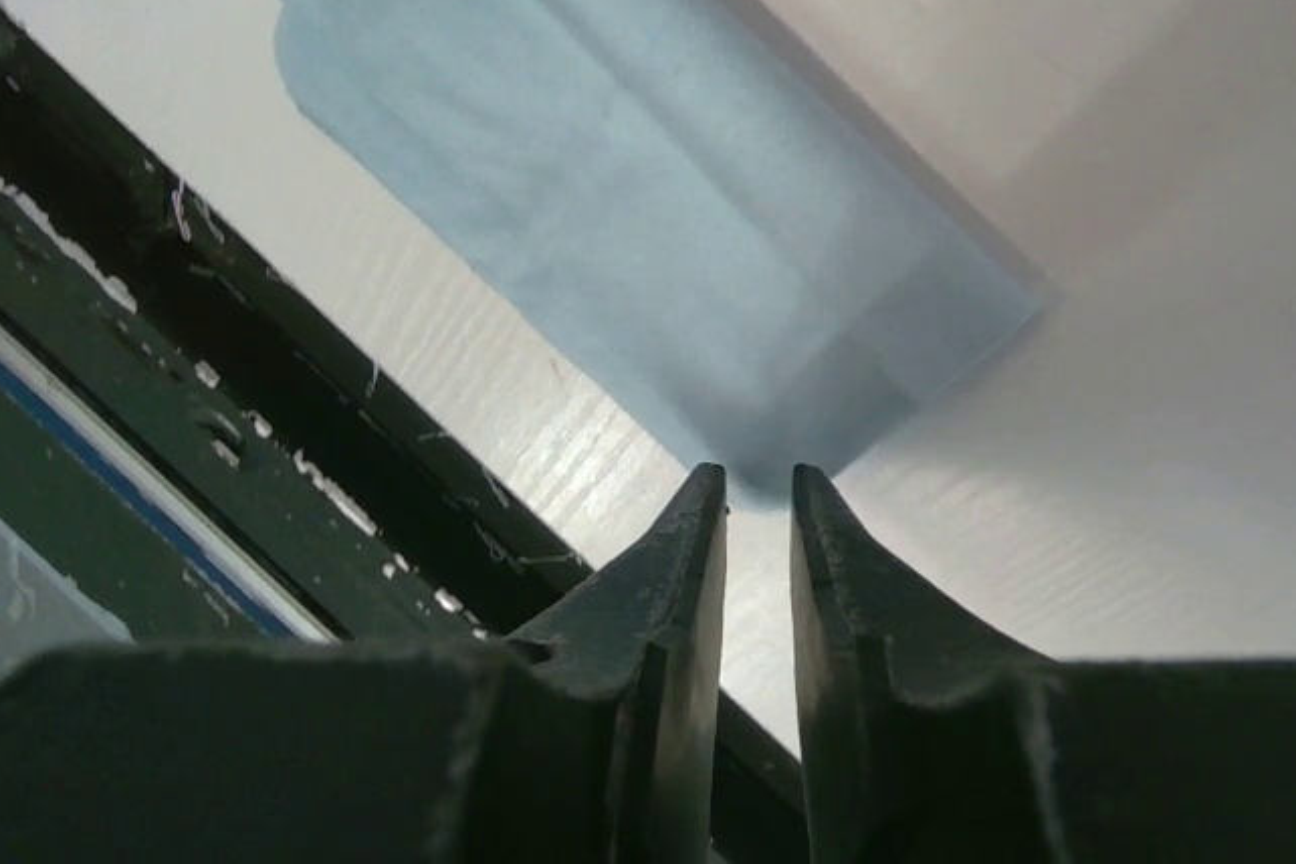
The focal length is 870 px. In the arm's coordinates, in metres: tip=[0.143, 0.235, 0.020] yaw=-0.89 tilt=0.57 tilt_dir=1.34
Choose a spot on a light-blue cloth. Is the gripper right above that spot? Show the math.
Light-blue cloth: at (517, 57)
Going straight down, the gripper lands at: (784, 440)
Offset right in the image ≈ -0.050 m
Offset up in the image ≈ 0.066 m
Image right, in the arm's axes = (cos(yaw), sin(yaw)) = (cos(-0.89), sin(-0.89)) = (0.629, -0.777)
Image up, in the arm's axes = (-sin(yaw), cos(yaw)) = (0.777, 0.629)
Move = offset right · image right + offset up · image up = -0.050 · (0.629, -0.777) + 0.066 · (0.777, 0.629) = (0.020, 0.080) m
Target = tip + move = (0.143, 0.235) + (0.020, 0.080) = (0.163, 0.315) m
Length of the move = √(0.020² + 0.080²) = 0.082 m
Lined up (within 0.02 m)? 0.082 ≥ 0.02, so no
